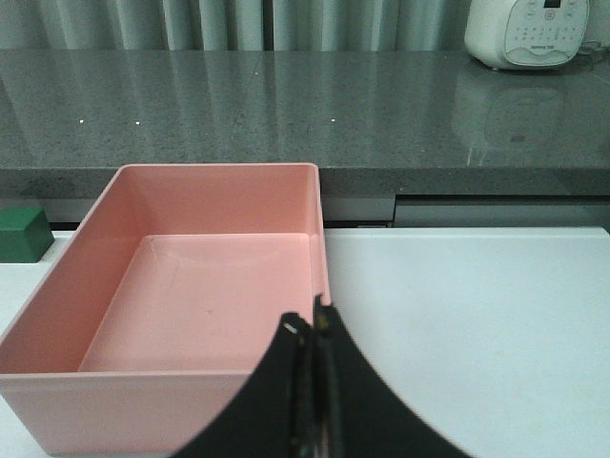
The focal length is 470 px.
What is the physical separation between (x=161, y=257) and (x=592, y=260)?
527 mm

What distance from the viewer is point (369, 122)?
72.0 cm

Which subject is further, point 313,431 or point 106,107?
point 106,107

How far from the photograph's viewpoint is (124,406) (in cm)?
33.2

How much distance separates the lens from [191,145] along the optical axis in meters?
0.65

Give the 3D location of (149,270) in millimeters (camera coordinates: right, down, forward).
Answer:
(-180, 62, 555)

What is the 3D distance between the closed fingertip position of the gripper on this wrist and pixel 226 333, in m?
0.38

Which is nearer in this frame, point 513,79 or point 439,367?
point 439,367

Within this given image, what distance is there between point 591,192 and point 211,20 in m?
0.87

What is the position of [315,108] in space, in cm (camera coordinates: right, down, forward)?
(2.3, -18.0, 77.4)

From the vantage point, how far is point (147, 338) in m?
0.47

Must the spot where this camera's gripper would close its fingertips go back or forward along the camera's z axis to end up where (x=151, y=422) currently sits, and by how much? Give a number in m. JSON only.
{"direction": "forward", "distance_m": 0.227}

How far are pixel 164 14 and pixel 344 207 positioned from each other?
29.95 inches

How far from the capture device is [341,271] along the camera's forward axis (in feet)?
1.83

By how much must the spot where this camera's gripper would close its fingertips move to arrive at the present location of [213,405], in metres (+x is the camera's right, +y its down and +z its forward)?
(-0.065, 0.100, 0.217)

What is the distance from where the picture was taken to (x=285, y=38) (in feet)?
3.65

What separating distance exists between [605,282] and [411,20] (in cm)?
77.9

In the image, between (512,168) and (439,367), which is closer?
(439,367)

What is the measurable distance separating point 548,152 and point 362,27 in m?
0.64

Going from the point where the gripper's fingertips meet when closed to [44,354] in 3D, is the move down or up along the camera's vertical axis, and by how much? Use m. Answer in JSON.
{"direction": "down", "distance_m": 0.078}

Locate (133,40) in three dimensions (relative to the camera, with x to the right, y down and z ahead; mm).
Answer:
(-396, -418, 1115)

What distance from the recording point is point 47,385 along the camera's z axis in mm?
315

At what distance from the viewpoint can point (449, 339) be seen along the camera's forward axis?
0.47m

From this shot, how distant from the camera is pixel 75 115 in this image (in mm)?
732

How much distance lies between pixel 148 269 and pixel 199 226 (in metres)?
0.09

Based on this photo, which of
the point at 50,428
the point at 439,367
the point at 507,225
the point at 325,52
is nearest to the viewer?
the point at 50,428

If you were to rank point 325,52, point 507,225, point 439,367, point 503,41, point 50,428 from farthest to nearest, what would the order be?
1. point 325,52
2. point 503,41
3. point 507,225
4. point 439,367
5. point 50,428
